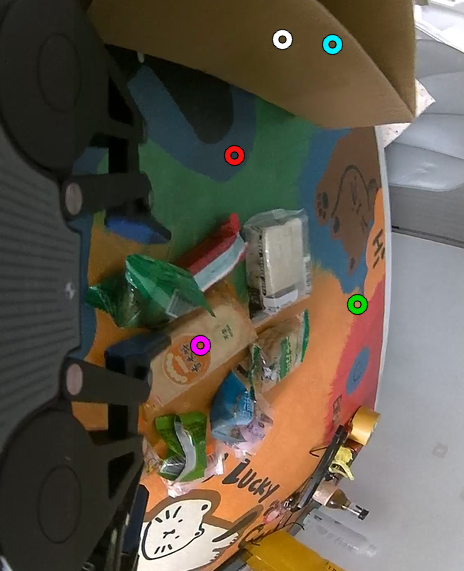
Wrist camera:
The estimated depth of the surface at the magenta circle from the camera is 17.7 centimeters.
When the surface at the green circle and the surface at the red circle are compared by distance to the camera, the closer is the surface at the red circle.
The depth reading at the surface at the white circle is 9.8 centimeters.
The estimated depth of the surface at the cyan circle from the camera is 9.6 centimeters.
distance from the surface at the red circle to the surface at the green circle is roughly 29.6 centimeters
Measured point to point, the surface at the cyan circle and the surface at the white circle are 2.1 centimeters apart.
